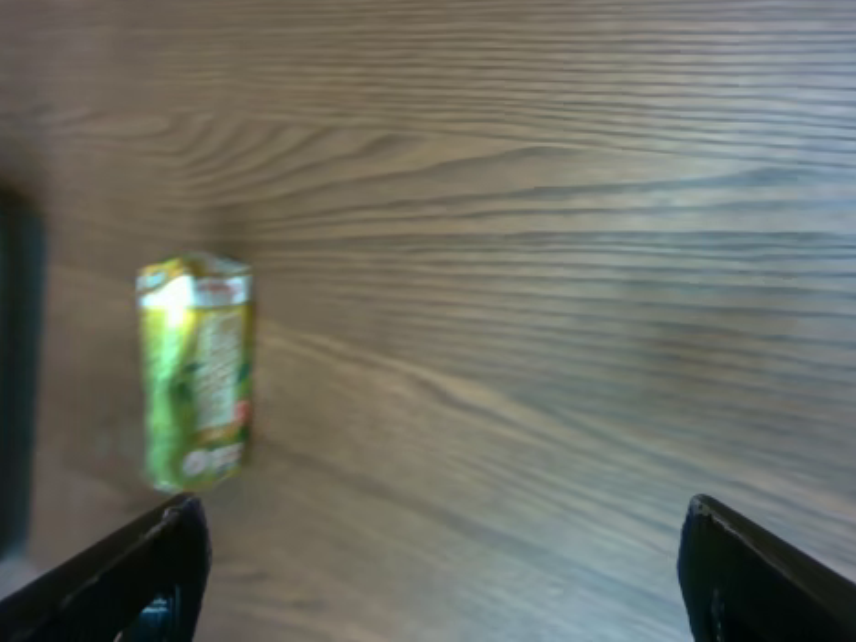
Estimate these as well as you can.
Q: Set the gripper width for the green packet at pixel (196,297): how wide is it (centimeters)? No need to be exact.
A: Looks like 6 centimeters.
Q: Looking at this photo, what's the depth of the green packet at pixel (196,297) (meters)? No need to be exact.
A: I'd say 0.33 meters.
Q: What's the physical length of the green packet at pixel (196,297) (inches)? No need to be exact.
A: About 5 inches, I think.
